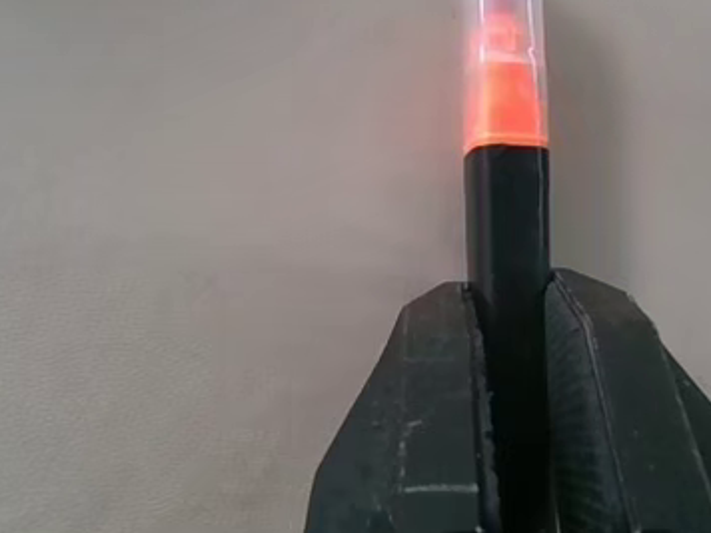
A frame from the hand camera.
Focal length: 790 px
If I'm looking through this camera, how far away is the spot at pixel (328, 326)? 10.1cm
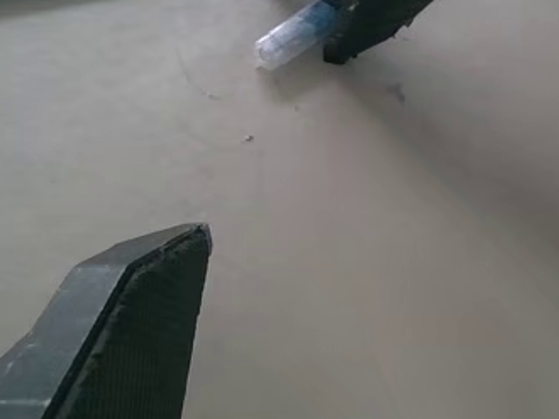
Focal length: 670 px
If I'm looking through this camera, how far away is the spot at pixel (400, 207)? 18.0cm
